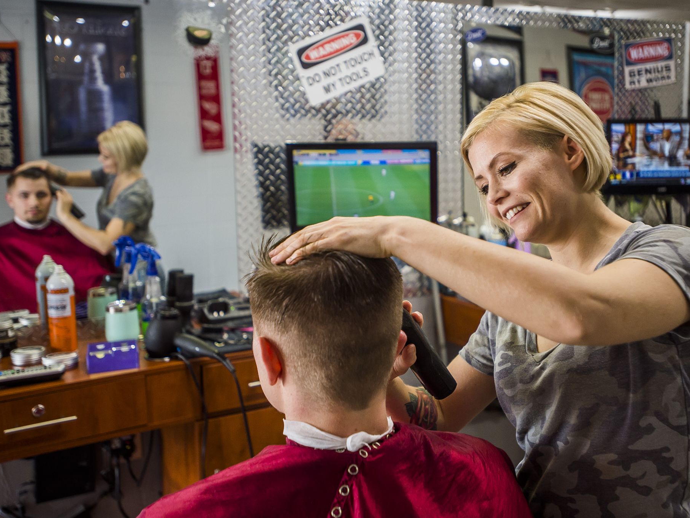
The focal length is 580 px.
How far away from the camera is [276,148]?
107 inches

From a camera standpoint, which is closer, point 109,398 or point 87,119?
point 109,398

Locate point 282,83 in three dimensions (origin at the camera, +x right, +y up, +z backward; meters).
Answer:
(-0.29, 0.81, -2.69)

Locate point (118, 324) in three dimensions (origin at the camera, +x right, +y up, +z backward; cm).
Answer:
(-85, -24, -219)

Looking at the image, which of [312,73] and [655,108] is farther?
[655,108]

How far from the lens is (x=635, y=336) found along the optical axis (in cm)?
87

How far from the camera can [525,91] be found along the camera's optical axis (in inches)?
49.2

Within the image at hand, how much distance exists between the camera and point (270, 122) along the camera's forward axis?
2.70 metres

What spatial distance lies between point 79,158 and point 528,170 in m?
2.15

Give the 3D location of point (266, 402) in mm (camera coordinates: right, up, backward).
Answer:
(-307, -558, -2270)

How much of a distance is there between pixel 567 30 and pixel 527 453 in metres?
2.94

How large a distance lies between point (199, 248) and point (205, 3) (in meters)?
1.23

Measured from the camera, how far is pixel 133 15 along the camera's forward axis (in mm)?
2771

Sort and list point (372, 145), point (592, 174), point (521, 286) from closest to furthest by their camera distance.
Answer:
1. point (521, 286)
2. point (592, 174)
3. point (372, 145)

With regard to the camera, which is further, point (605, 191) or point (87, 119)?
point (605, 191)

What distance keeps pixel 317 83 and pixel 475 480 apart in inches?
83.0

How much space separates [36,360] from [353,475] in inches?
56.3

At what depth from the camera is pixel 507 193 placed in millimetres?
1238

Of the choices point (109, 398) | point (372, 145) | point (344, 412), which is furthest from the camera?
point (372, 145)

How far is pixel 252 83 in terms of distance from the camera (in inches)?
104

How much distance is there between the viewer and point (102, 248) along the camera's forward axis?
2.68m

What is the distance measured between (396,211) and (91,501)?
6.34 ft

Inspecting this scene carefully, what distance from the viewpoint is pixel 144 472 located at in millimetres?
2742
